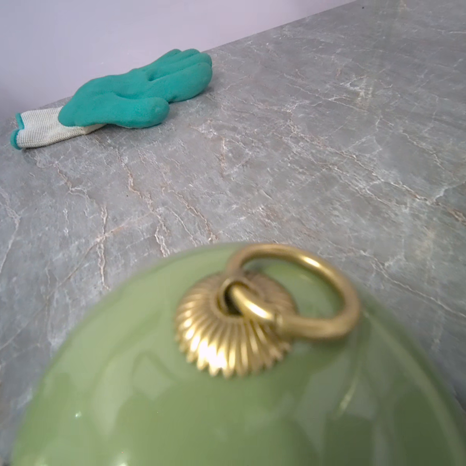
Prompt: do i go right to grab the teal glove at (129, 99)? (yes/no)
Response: No

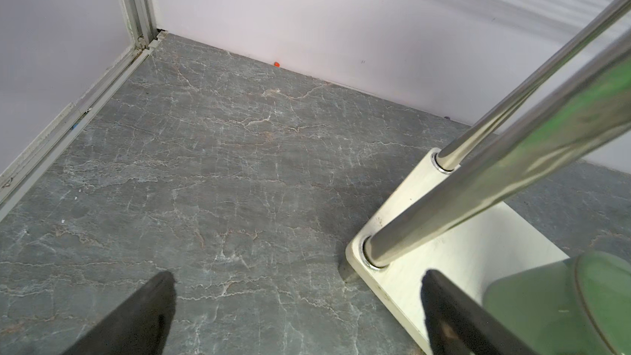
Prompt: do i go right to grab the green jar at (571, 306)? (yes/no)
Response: Yes

